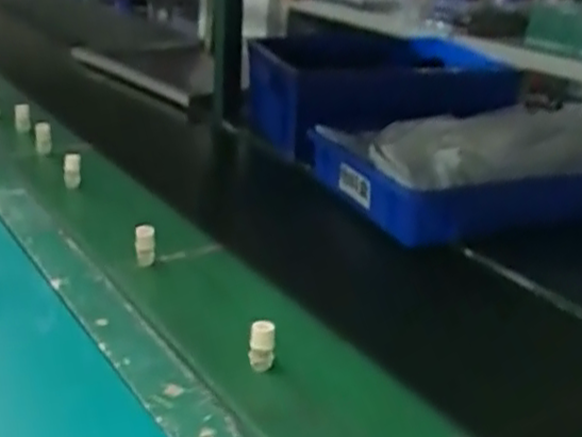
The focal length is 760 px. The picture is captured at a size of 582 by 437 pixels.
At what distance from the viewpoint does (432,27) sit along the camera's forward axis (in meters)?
2.651

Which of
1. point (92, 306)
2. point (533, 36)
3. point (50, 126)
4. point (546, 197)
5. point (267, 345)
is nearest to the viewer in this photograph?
point (267, 345)

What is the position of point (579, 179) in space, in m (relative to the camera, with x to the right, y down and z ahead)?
(0.334, -0.045, 0.869)

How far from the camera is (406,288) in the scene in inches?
35.83

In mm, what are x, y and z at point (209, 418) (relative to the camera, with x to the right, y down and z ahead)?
(-62, 152, 579)

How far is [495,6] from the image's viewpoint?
8.560 feet

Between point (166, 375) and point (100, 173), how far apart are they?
0.311m

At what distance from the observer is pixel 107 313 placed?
0.727 meters

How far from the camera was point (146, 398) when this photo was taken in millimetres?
588

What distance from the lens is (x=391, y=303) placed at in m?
0.921

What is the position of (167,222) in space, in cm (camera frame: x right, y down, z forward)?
(-13.6, 0.4, 83.7)

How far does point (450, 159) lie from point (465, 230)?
91mm

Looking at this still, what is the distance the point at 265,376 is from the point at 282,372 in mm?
17

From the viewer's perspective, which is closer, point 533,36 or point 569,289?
point 569,289

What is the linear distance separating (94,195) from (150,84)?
0.569 metres

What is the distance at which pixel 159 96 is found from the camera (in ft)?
4.699

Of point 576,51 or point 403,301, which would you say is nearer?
point 403,301

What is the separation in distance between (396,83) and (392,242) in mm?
529

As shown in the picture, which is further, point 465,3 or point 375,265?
point 465,3

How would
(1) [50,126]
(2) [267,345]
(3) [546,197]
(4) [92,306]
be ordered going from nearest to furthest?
(2) [267,345] < (4) [92,306] < (3) [546,197] < (1) [50,126]

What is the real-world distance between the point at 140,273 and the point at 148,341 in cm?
14.0

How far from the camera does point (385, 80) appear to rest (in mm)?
1334

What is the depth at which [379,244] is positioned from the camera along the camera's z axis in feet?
2.947
